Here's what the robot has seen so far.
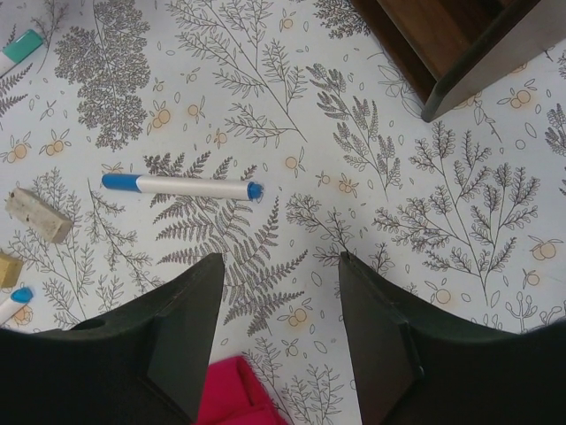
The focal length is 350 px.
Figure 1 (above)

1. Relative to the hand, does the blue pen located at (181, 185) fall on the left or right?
For alignment with the blue pen located at (181, 185), the direction of travel is left.
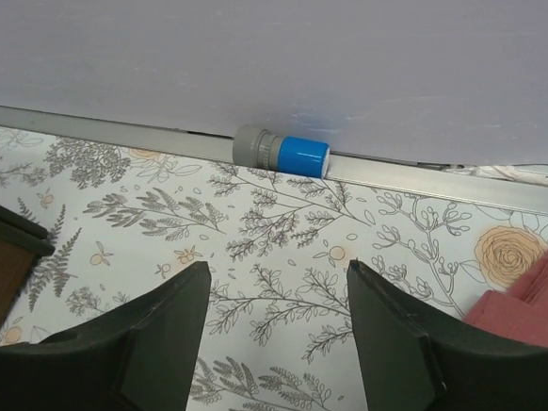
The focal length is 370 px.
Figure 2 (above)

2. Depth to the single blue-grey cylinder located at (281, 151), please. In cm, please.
In camera coordinates, the single blue-grey cylinder located at (281, 151) has a depth of 25.2 centimetres.
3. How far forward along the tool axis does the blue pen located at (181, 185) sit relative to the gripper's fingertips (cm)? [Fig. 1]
The forward offset of the blue pen located at (181, 185) from the gripper's fingertips along the approach axis is 9.8 centimetres.
